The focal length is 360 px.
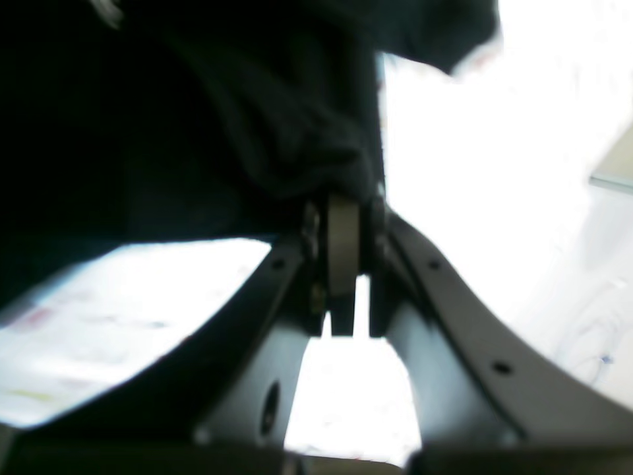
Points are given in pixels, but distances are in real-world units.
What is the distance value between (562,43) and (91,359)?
1.400 ft

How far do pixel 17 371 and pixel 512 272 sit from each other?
424mm

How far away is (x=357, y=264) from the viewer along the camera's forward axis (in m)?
0.098

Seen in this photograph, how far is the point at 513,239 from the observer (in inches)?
14.34

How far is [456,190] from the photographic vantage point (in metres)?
0.306

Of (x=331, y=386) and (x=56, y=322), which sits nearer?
(x=56, y=322)

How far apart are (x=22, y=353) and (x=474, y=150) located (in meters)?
0.336

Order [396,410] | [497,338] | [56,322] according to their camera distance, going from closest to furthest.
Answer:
1. [497,338]
2. [56,322]
3. [396,410]

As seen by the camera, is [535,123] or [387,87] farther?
[535,123]

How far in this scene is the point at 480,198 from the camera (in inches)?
12.63

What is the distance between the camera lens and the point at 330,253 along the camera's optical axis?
9.9 cm

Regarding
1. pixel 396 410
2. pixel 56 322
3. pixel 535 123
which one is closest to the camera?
pixel 56 322

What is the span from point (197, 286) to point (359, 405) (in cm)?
21.6

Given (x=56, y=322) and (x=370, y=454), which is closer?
(x=56, y=322)

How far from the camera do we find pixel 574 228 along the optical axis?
1.329 ft

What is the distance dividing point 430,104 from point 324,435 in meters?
0.314

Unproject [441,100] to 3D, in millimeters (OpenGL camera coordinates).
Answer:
(95, 103, -264)

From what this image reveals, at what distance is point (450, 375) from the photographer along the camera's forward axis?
60 mm

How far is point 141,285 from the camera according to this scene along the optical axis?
227 mm

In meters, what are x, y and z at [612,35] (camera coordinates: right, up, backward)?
(0.278, 0.191, -0.310)

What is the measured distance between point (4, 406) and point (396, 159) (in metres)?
0.281

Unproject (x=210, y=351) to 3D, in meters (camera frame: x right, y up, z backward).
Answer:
(-0.017, -0.019, -0.061)

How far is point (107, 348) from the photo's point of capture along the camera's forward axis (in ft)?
0.759
